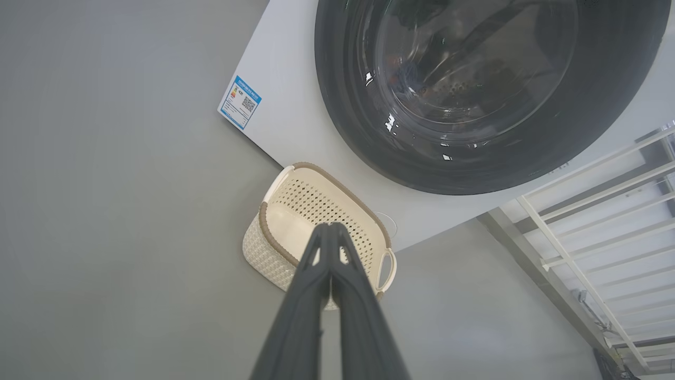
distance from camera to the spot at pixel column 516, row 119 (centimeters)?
42.5cm
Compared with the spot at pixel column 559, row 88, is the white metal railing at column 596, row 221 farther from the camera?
yes
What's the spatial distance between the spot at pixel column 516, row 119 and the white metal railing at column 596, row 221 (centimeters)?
147.1cm
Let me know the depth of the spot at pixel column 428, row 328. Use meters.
0.693m
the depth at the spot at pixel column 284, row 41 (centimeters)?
44.5cm
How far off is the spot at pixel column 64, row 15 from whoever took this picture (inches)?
18.4in
